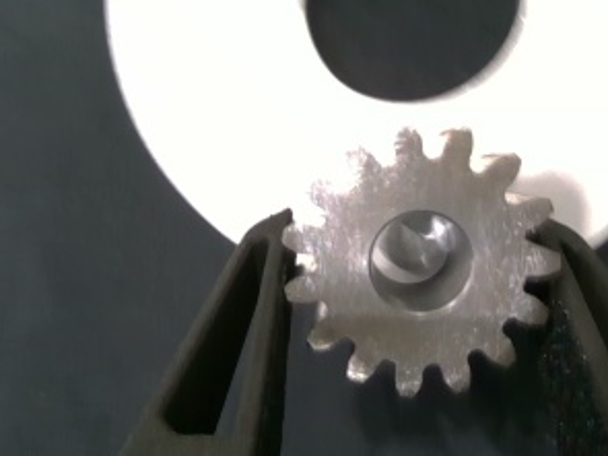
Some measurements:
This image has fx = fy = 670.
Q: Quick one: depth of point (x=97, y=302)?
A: About 16.6 centimetres.
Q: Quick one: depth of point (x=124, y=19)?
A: About 16.1 centimetres.
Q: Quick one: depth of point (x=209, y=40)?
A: About 15.7 centimetres.
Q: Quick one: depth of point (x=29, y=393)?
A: About 16.9 centimetres.
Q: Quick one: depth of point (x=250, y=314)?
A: About 10.1 centimetres.
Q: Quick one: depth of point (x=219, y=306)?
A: About 9.5 centimetres.
